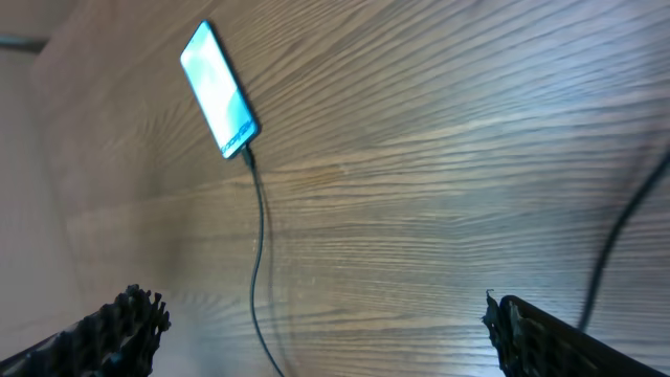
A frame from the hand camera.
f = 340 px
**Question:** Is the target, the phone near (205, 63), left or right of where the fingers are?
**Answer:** left

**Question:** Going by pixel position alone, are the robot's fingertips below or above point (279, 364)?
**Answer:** above

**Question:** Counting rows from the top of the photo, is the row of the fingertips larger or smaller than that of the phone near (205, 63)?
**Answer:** larger

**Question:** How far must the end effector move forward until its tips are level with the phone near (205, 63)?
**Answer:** ~14.5 in

